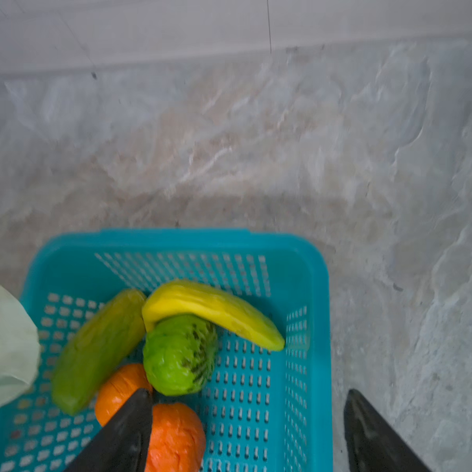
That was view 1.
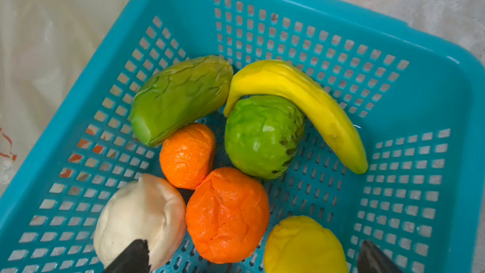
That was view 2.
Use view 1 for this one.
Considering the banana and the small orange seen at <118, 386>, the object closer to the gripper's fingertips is the banana.
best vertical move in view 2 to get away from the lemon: up
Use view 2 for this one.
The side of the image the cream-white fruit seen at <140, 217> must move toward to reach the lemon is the right.
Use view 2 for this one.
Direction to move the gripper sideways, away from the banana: left.
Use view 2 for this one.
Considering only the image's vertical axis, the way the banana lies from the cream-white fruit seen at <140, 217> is up.
